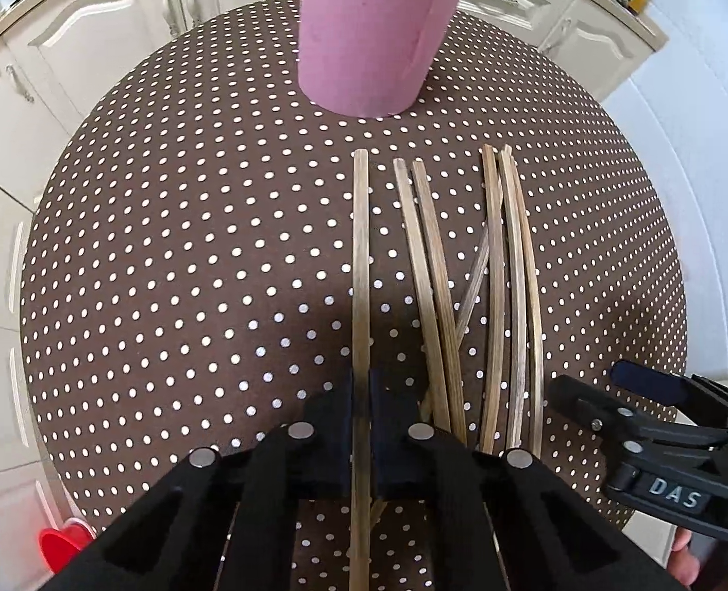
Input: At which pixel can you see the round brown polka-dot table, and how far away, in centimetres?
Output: (179, 282), 12.1 cm
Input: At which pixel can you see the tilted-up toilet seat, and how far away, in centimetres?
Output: The camera can't see the tilted-up toilet seat from here.
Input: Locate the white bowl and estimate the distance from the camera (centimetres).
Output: This photo doesn't show any white bowl.
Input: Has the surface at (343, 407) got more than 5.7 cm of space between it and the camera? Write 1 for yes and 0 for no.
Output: 1
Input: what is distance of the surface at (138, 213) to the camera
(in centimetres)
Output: About 12.3 cm from the camera.
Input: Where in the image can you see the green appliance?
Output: No green appliance in view, so I can't say.
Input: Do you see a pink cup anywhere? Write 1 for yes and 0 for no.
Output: 1
